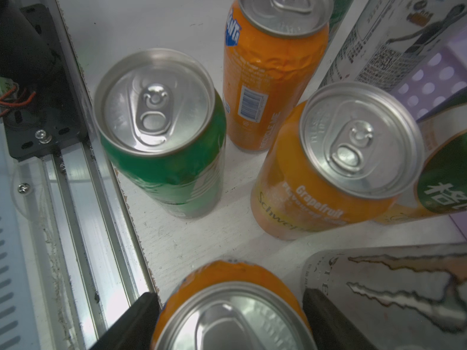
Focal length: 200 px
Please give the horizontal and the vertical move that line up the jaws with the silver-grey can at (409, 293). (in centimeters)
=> Right: 7.4 cm, up: 1.3 cm
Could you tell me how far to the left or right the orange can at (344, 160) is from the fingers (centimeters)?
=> Right: 4.8 cm
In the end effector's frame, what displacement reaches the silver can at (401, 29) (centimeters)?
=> Right: 10.2 cm, up: 11.2 cm, forward: 8.1 cm
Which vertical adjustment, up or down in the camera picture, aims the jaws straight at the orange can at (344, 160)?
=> Up
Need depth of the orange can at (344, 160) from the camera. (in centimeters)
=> Approximately 8.4 cm
